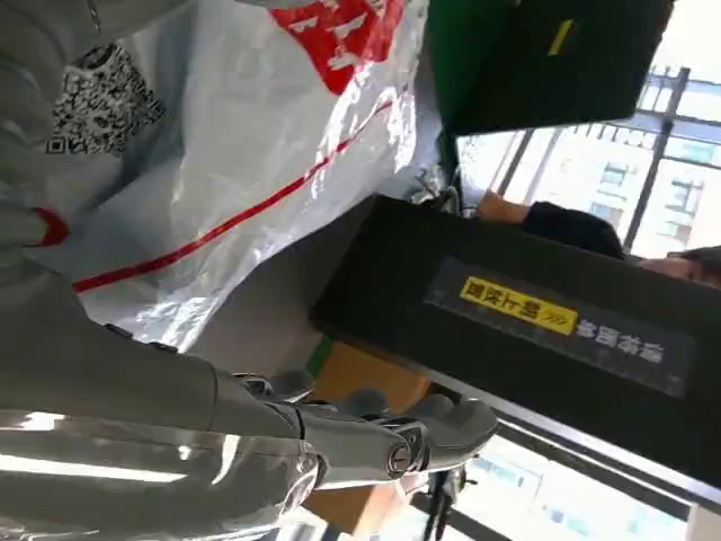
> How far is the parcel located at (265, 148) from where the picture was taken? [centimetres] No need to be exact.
19 centimeters.
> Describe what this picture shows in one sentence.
A shiny grey robot hand is close to a white plastic package with red markings, with a dark panel bearing a yellow label, a brown box and bright windows beyond.
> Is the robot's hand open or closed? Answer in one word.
Open
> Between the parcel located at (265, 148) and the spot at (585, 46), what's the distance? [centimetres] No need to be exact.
60 centimeters.
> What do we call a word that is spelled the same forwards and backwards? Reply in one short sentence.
It is called a palindrome.
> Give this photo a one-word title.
Handling
